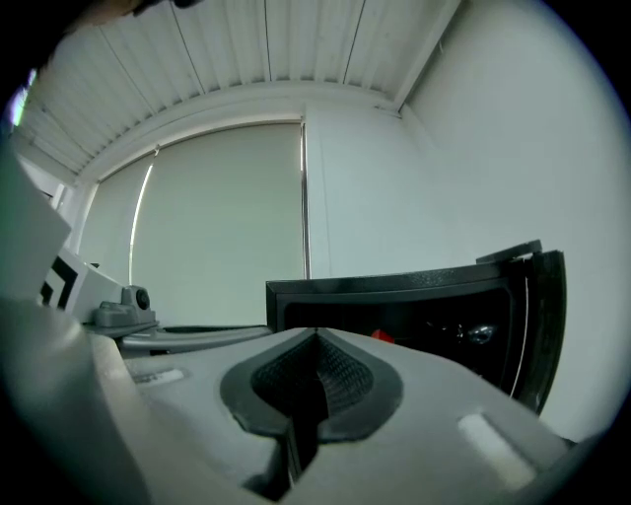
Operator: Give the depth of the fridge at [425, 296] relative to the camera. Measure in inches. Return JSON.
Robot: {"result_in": 6.0}
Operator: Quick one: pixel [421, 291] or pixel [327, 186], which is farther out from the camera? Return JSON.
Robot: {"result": "pixel [327, 186]"}
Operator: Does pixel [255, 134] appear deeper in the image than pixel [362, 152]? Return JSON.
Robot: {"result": true}
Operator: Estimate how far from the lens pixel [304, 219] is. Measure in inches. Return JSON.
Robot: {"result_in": 40.2}
